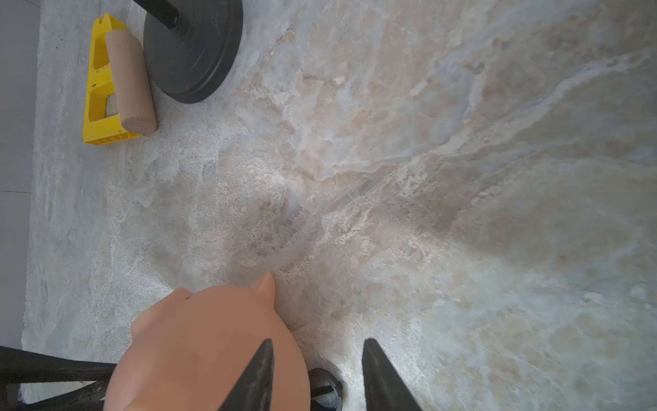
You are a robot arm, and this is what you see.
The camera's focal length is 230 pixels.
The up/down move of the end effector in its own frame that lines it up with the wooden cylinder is 9.6 centimetres up.
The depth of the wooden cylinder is 23.4 centimetres.
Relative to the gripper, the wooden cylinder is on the left.
